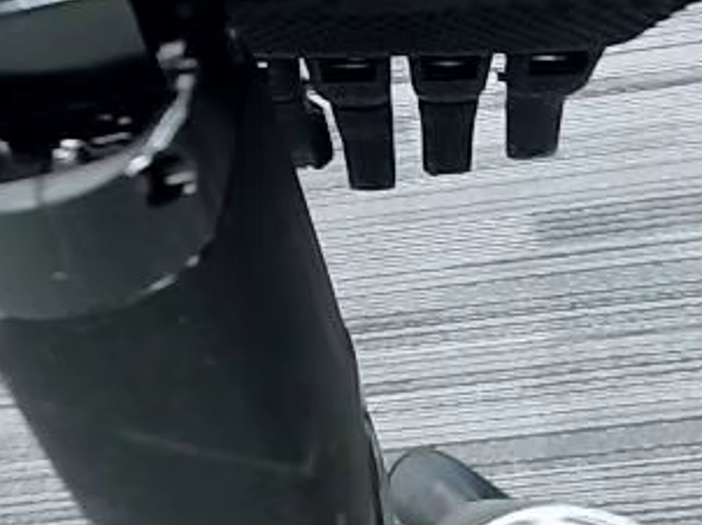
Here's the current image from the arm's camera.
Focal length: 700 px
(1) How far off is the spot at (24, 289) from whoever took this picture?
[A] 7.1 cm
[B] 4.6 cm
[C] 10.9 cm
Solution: [A]
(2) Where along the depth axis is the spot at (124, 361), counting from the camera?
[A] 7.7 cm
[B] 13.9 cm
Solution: [A]
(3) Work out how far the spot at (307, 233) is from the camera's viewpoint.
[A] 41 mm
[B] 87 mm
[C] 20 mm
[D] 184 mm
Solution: [B]
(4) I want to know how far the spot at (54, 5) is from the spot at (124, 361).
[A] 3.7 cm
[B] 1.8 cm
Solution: [A]
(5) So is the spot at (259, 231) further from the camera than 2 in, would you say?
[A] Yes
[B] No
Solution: [A]
